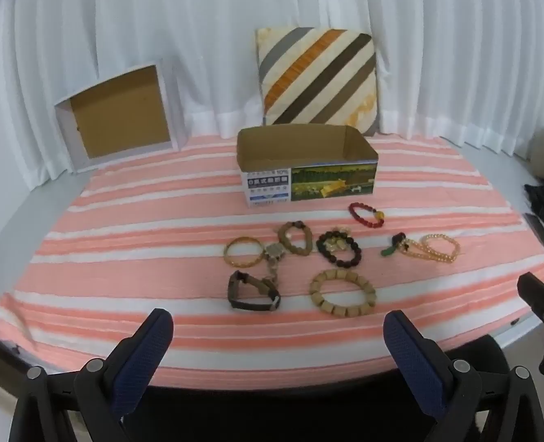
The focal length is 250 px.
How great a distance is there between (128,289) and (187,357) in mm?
160

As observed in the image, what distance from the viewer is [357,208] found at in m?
0.471

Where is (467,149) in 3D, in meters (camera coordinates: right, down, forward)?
(0.799, -0.313, 0.779)

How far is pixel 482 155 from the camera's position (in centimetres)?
76.5

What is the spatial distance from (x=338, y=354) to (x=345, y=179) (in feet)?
1.075

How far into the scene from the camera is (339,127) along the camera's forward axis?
593 millimetres

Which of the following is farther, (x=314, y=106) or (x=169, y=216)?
(x=314, y=106)

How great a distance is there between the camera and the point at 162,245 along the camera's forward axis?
41.8cm

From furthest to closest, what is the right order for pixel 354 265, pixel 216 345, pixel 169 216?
1. pixel 169 216
2. pixel 354 265
3. pixel 216 345

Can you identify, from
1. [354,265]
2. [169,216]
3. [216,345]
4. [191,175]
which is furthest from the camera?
[191,175]

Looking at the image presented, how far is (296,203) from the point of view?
49.1 cm

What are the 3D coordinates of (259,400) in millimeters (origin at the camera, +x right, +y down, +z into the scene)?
(-15, 197, 227)

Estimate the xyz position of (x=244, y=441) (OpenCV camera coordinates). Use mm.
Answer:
(-31, 230, 187)

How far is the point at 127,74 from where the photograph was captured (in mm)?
616

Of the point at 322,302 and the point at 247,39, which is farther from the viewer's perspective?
the point at 247,39

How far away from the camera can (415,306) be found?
0.983 ft

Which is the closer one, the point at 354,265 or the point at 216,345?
the point at 216,345

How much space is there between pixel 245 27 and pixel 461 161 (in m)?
0.829

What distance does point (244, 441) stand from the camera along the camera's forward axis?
18.7cm

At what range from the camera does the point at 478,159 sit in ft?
2.415

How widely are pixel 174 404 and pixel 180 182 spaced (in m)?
0.488

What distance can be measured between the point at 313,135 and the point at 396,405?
0.582 meters

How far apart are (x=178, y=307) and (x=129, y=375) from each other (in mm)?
279
